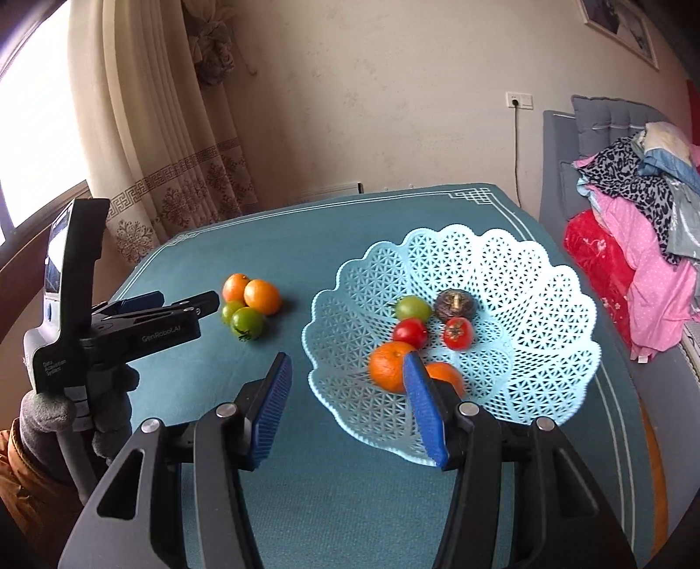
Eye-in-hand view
What distance is the point at (x=385, y=198) from the camera at? Give it in m. Format: JSON Answer: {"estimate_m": 0.489}
Give the depth of the point at (x=292, y=105) relative to the camera. Give it in m. Format: JSON Answer: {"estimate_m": 1.116}
What is the depth value of the point at (x=418, y=262)? Give it in m. Format: JSON Answer: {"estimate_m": 0.257}
Please determine how far apart the point at (x=398, y=261) and the point at (x=418, y=262) are. Give it in m. Format: JSON Answer: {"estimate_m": 0.020}
Depth reading at the point at (x=432, y=317)? Give it in m. Format: JSON Answer: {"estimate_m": 0.235}
What is the distance between the camera and the point at (x=155, y=201)? Give it in m. Format: JSON Answer: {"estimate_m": 0.660}
